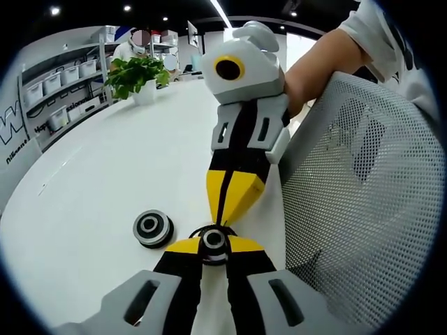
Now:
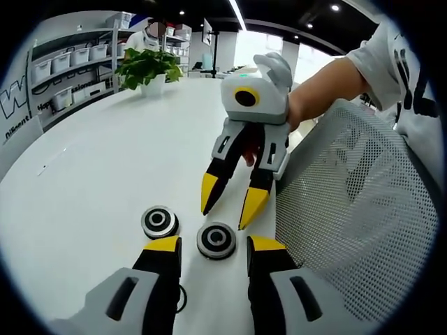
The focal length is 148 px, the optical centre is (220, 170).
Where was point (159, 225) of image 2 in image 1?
[151, 230]
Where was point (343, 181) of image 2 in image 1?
[353, 158]
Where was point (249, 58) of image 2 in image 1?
hidden
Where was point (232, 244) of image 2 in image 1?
hidden
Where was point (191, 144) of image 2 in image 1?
[185, 143]
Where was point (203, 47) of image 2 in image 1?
[191, 50]
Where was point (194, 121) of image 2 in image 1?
[187, 121]
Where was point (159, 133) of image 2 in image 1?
[152, 137]
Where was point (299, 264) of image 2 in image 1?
[315, 260]
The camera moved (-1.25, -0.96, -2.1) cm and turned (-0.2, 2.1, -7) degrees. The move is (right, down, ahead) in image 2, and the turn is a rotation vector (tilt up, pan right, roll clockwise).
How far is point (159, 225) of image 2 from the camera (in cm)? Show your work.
Same point in image 1: (151, 230)
Lens distortion: too large to triangulate
Depth by eye ≈ 14.3 cm
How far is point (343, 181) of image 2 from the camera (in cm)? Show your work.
Same point in image 1: (353, 158)
Lens distortion: too large to triangulate
Depth by eye ≈ 14.5 cm
